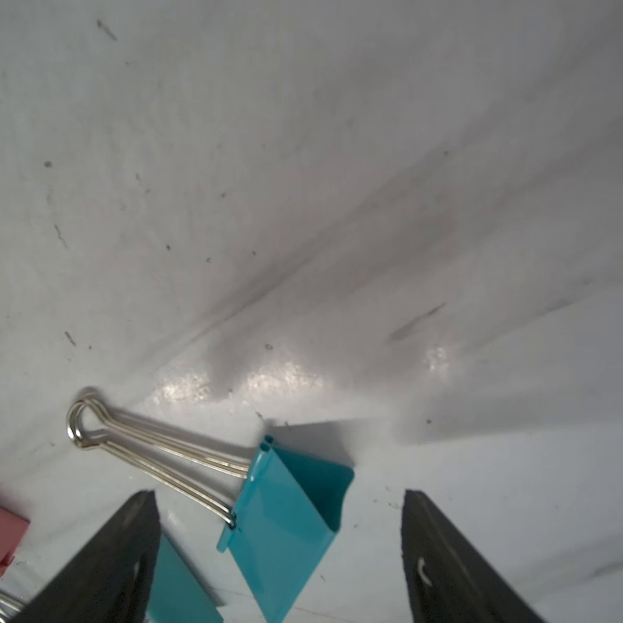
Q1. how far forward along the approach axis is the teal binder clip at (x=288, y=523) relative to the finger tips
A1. 0.5 centimetres

